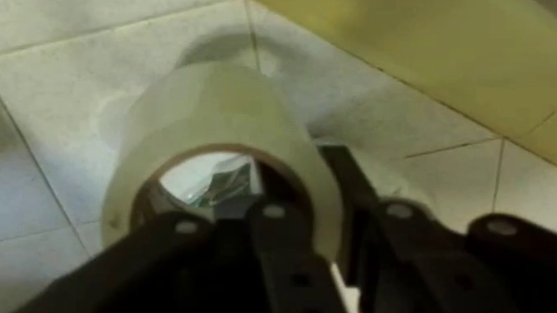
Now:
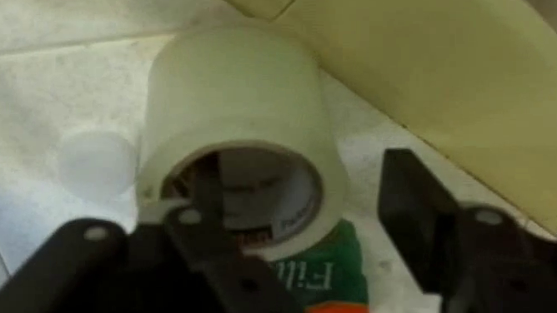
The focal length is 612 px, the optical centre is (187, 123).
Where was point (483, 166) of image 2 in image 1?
[454, 96]
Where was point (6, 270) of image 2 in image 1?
[67, 218]
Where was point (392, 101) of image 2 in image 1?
[367, 50]
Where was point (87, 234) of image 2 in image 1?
on the gripper
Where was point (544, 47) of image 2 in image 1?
out of view
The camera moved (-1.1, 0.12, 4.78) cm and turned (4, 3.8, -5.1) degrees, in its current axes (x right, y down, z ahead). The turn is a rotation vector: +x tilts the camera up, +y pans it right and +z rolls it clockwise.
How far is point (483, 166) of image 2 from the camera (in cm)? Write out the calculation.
In image 1: (454, 96)
Lens distortion: small
With the camera's turn undone = (454, 96) rotated by (-4, -3.8, 5.1) degrees = (407, 160)
Shift in x = 407 - 483 = -76 px
Pixels from centre = 407 - 187 = 220 px
Depth = (focal length × move right - pixels from centre × move ahead) / shift = (612 × (-1.1) - 220 × 4.78) / (-76) = (-673.2 - 1051.6) / (-76) = -1724.8 / (-76) = 22.7 cm
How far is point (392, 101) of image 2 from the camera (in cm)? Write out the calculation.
In image 1: (367, 50)
Lens distortion: small
With the camera's turn undone = (367, 50) rotated by (-4, -3.8, 5.1) degrees = (327, 108)
Shift in x = 327 - 392 = -65 px
Pixels from centre = 327 - 187 = 140 px
Depth = (focal length × move right - pixels from centre × move ahead) / shift = (612 × (-1.1) - 140 × 4.78) / (-65) = (-673.2 - 669.2) / (-65) = -1342.4 / (-65) = 20.7 cm
